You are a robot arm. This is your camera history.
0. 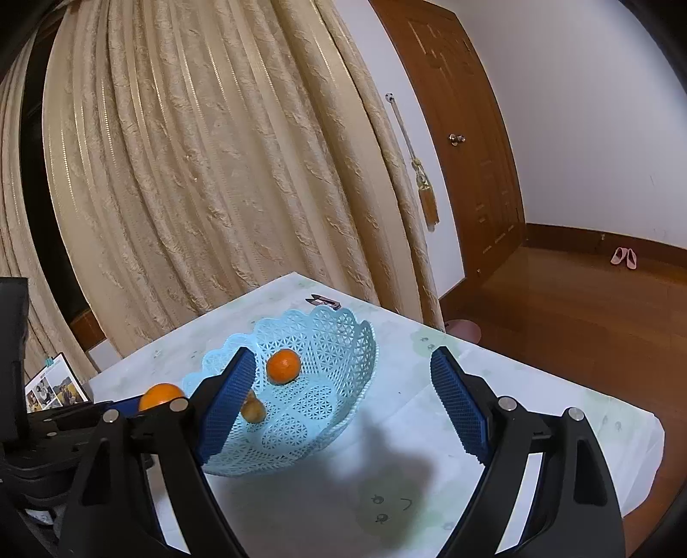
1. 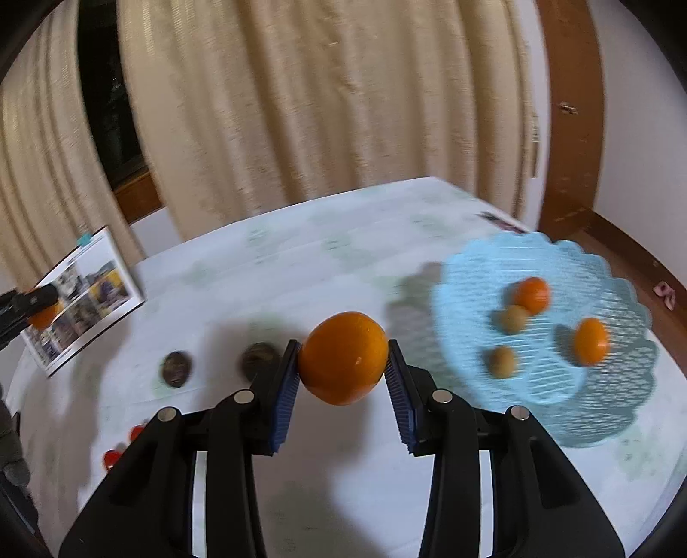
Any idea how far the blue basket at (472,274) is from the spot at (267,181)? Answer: 61 cm
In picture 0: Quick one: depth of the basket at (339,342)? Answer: 27 cm
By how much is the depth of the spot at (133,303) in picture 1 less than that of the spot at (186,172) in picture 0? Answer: 32 cm
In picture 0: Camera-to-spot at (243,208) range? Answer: 80 cm
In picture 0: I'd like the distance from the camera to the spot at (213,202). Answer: 65 cm
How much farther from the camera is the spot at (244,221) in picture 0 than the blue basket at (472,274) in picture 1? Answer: 59 cm
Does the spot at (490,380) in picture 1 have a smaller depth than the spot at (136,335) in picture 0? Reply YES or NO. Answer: YES
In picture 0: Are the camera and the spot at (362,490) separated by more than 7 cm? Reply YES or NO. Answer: YES
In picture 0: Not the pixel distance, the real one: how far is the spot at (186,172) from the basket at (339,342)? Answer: 72 cm
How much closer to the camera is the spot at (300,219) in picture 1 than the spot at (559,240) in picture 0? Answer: 118 cm
